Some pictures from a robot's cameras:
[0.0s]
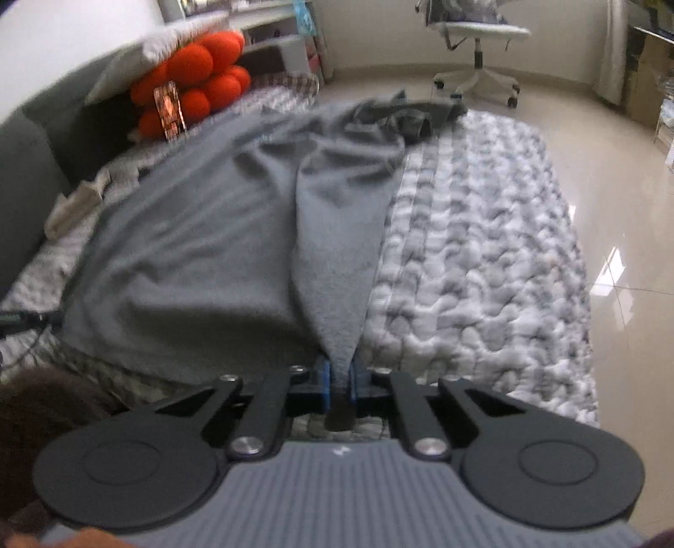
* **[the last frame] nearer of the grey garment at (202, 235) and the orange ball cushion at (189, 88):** grey garment
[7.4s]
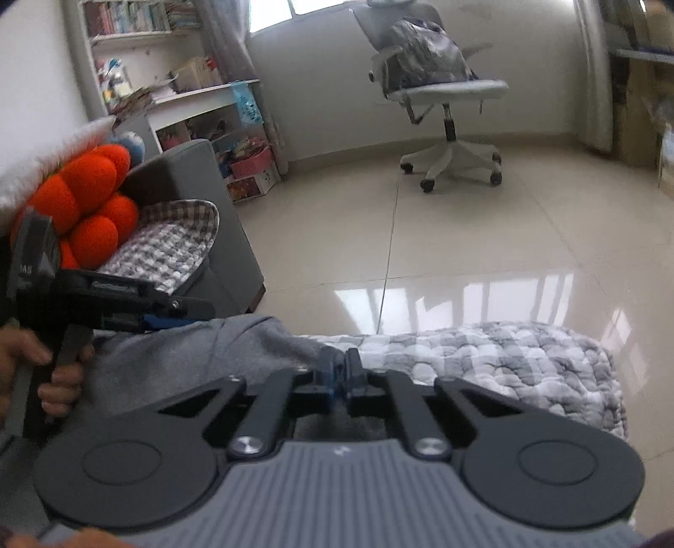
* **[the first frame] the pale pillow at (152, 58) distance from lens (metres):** 0.54
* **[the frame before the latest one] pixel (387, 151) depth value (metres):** 0.34
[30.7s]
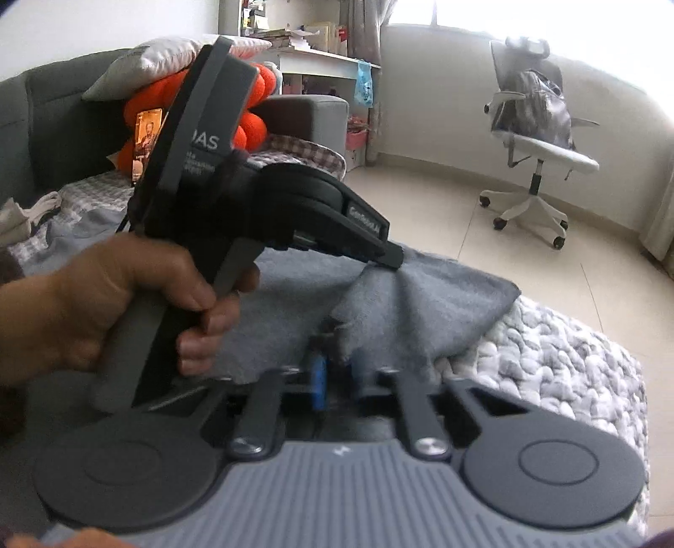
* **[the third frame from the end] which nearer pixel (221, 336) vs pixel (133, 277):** pixel (221, 336)
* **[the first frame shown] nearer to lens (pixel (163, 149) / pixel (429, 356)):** pixel (429, 356)
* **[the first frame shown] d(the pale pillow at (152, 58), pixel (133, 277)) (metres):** 0.67
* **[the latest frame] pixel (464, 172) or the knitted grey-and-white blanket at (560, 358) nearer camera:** knitted grey-and-white blanket at (560, 358)
